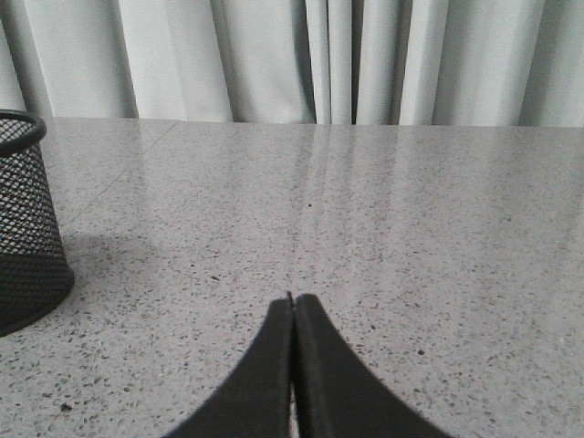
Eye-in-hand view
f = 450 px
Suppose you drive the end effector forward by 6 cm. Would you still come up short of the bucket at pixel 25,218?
Yes.
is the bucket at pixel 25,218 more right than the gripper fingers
No.
